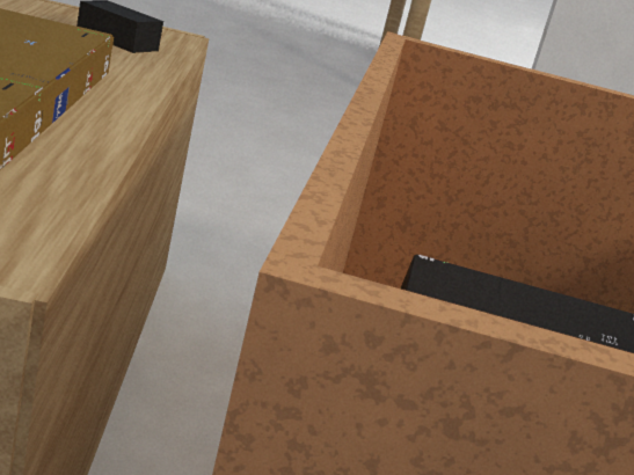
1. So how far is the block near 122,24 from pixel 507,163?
25.5 centimeters
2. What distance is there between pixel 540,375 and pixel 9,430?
15.7 centimeters
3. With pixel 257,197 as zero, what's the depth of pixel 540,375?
-67.6 centimeters
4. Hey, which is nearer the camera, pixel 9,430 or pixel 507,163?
pixel 9,430
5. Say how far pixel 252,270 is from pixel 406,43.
24.4 centimeters
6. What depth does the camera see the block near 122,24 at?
55.2 centimeters
